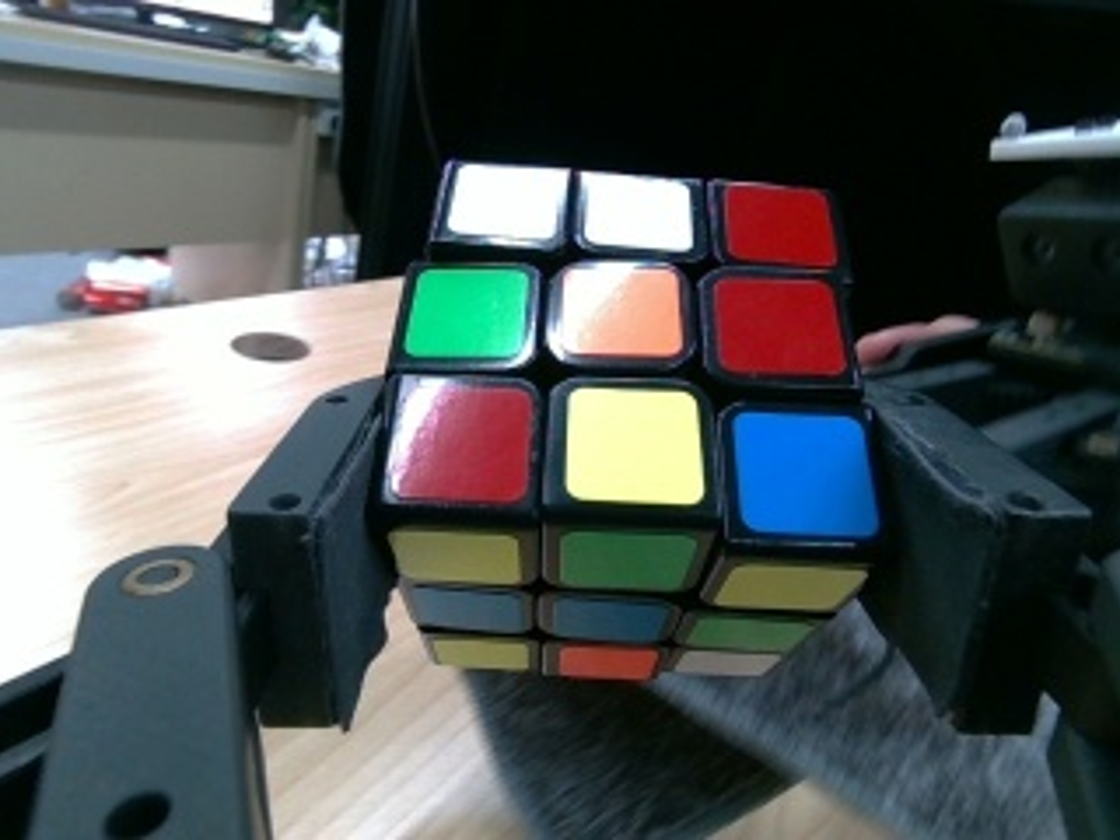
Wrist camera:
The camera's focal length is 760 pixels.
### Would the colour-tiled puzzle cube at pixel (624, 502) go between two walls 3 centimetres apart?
No.

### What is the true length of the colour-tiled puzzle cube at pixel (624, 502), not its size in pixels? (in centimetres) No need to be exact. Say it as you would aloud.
Eight centimetres.

